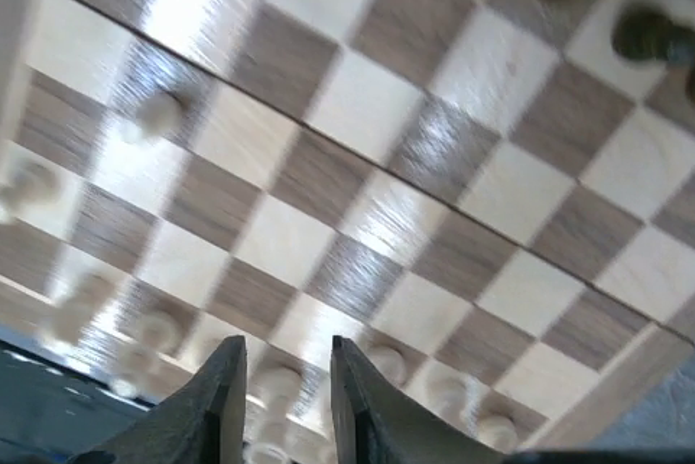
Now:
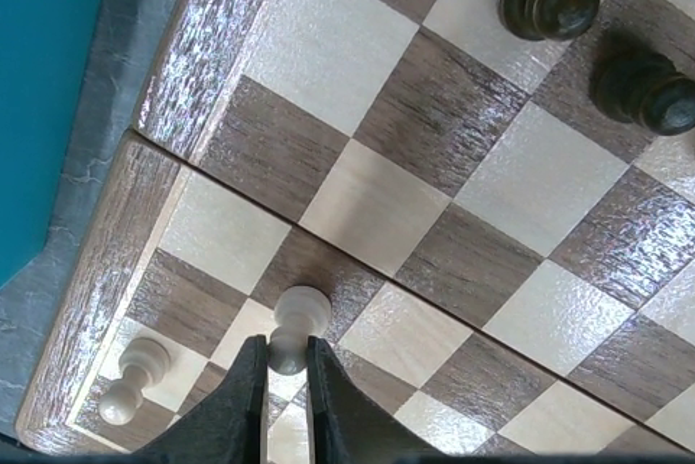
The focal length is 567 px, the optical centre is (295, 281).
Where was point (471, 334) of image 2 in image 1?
[295, 127]
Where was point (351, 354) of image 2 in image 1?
[203, 160]
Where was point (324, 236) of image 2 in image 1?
[163, 42]
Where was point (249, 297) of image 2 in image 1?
[110, 108]
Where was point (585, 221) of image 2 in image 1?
[367, 6]
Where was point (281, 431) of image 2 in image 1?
[156, 250]
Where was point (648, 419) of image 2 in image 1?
[458, 202]
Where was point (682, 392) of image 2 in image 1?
[479, 170]
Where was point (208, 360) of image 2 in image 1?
[84, 180]
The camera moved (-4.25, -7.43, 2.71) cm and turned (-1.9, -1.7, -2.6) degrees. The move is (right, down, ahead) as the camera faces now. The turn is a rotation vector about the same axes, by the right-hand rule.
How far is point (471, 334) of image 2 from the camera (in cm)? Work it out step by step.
Same point in image 1: (295, 127)
Lens distortion: small
With the camera's turn undone = (295, 127) rotated by (1.9, 1.7, 2.6) degrees = (319, 107)
Disparity in y = 107 - 334 = -227 px
Pixels from centre = 107 - 281 = -174 px
Depth = (focal length * move down - pixels from centre * move ahead) / disparity = (567 * (-7.43) - (-174) * 2.71) / (-227) = (-4212.81 - (-471.54)) / (-227) = -3741.27 / (-227) = 16.5 cm
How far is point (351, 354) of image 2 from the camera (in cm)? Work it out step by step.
Same point in image 1: (203, 160)
Lens distortion: small
With the camera's turn undone = (203, 160) rotated by (1.9, 1.7, 2.6) degrees = (226, 137)
Disparity in y = 137 - 354 = -217 px
Pixels from centre = 137 - 281 = -144 px
Depth = (focal length * move down - pixels from centre * move ahead) / disparity = (567 * (-7.43) - (-144) * 2.71) / (-217) = (-4212.81 - (-390.24)) / (-217) = -3822.57 / (-217) = 17.6 cm
